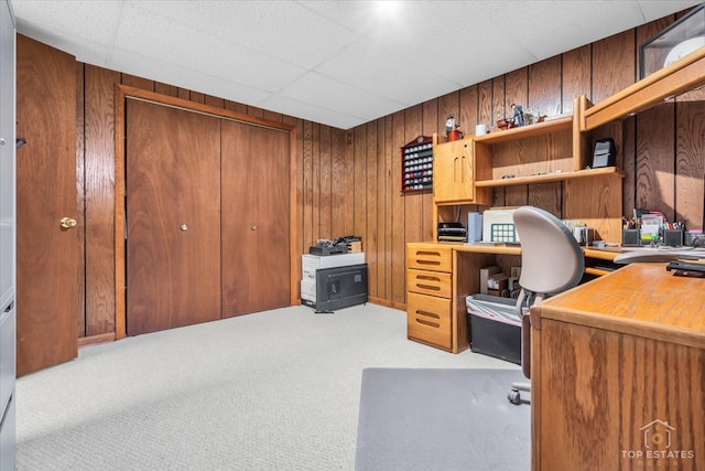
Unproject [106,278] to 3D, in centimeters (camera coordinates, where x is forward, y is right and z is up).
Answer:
(291, -213, -37)

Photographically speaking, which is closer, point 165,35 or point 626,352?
point 626,352

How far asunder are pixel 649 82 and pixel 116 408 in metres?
3.40

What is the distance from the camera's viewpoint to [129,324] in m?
3.03

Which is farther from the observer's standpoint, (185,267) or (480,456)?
(185,267)

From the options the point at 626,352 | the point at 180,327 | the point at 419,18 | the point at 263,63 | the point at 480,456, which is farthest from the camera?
the point at 180,327

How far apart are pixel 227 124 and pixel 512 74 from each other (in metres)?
2.82

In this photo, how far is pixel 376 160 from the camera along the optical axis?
423cm

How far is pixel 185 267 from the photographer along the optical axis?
334 centimetres

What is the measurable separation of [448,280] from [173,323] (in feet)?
8.59

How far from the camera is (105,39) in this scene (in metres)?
2.42

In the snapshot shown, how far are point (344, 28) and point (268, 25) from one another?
510 millimetres

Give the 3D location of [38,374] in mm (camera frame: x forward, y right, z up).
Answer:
(2258, -2107, -930)

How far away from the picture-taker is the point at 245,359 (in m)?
2.51

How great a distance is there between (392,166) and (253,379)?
2.80 meters

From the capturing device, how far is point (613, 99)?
207 cm

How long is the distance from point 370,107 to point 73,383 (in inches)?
138

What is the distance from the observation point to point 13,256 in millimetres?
1356

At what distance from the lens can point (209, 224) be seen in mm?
3490

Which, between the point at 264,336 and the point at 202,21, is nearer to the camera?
the point at 202,21

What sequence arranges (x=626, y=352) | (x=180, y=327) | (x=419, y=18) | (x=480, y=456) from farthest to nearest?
(x=180, y=327)
(x=419, y=18)
(x=480, y=456)
(x=626, y=352)

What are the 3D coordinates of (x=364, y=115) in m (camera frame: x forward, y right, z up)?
(4.05, 0.14, 1.44)

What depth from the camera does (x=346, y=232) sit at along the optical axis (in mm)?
4668
